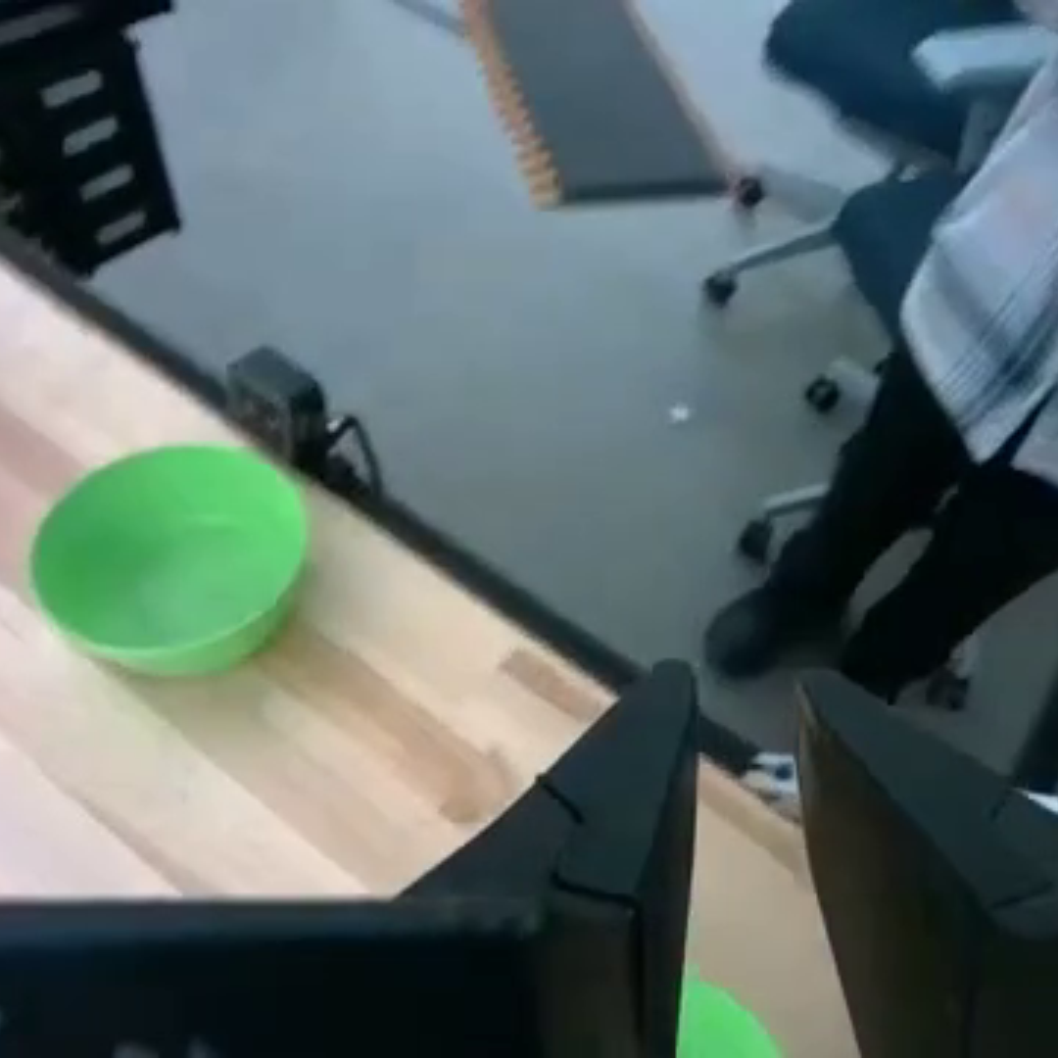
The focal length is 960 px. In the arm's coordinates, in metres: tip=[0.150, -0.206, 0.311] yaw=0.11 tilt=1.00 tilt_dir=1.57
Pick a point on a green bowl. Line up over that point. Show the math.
Green bowl: pixel (171, 539)
Where the gripper would land: below the picture
Offset right in the picture: about -0.192 m
Offset up in the picture: about 0.213 m
Picture right, in the arm's axes = (cos(yaw), sin(yaw)) = (cos(0.11), sin(0.11)) = (0.994, 0.110)
Picture up, in the arm's axes = (-sin(yaw), cos(yaw)) = (-0.110, 0.994)
Move = offset right * picture right + offset up * picture up = -0.192 * (0.994, 0.110) + 0.213 * (-0.110, 0.994) = (-0.214, 0.191) m
Goal = tip + move = (0.150, -0.206) + (-0.214, 0.191) = (-0.064, -0.015) m
Length of the move = sqrt((-0.214)^2 + 0.191^2) = 0.287 m
Lined up before moving (within 0.02 m)? 0.287 >= 0.02, so no
